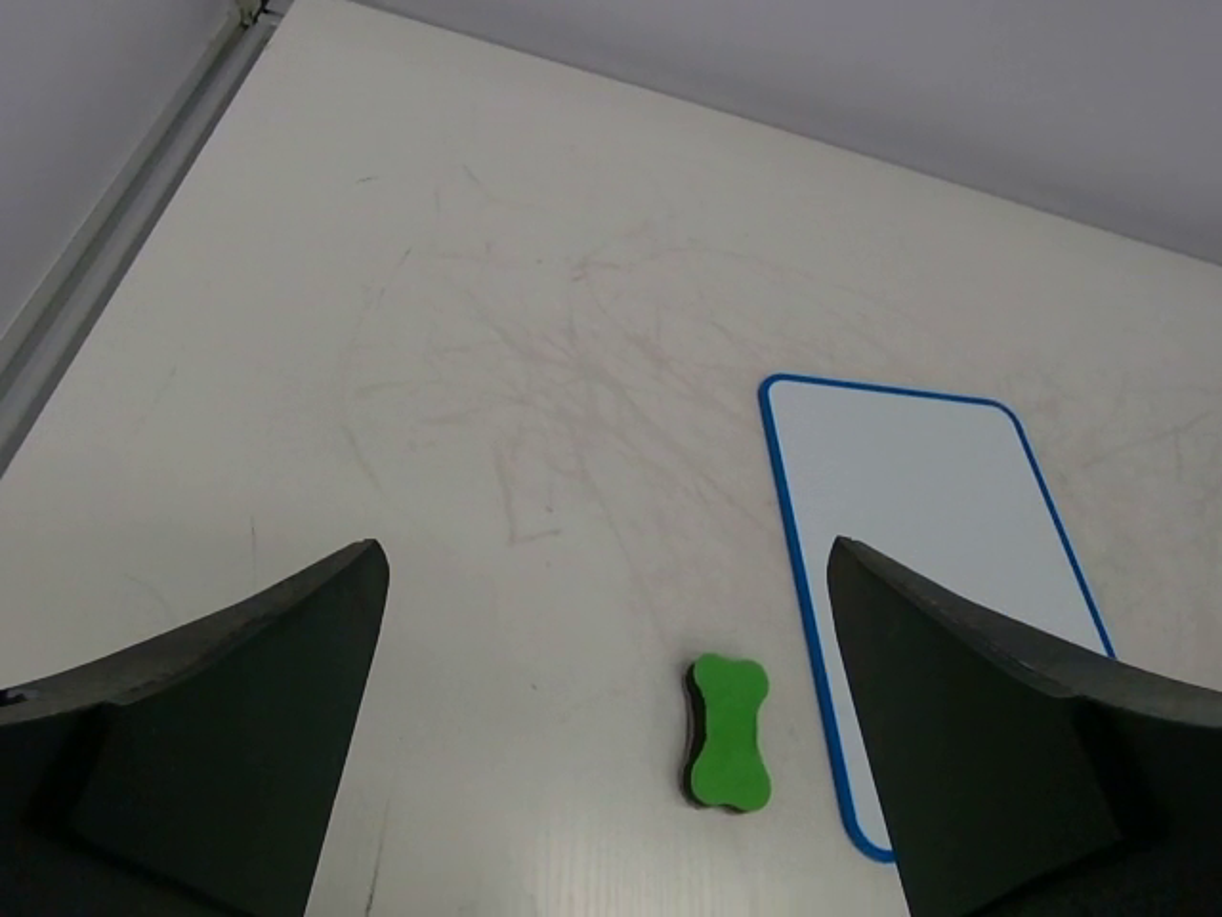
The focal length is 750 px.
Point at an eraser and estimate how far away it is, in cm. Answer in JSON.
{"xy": [730, 755], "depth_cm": 35.0}
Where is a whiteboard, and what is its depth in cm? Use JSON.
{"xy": [928, 518], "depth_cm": 47.3}
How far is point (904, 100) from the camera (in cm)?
67.5
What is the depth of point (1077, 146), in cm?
69.5
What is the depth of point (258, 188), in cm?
46.9
